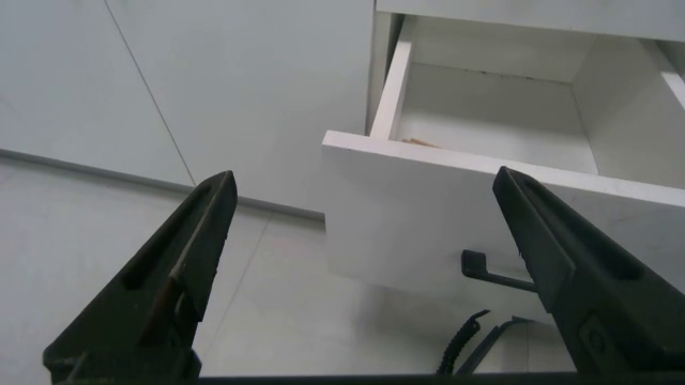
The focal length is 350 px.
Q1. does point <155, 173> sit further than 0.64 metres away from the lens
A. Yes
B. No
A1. A.

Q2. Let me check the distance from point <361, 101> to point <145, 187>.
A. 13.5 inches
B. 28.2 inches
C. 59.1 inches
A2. B.

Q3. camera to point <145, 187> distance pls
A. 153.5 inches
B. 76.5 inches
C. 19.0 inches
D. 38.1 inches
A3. D.

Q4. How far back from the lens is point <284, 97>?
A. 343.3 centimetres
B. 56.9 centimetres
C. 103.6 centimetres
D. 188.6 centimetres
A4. B.

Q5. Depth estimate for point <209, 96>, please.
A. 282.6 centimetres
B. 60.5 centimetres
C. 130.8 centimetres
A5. B.

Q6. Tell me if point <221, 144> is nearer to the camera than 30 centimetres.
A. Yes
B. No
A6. B.

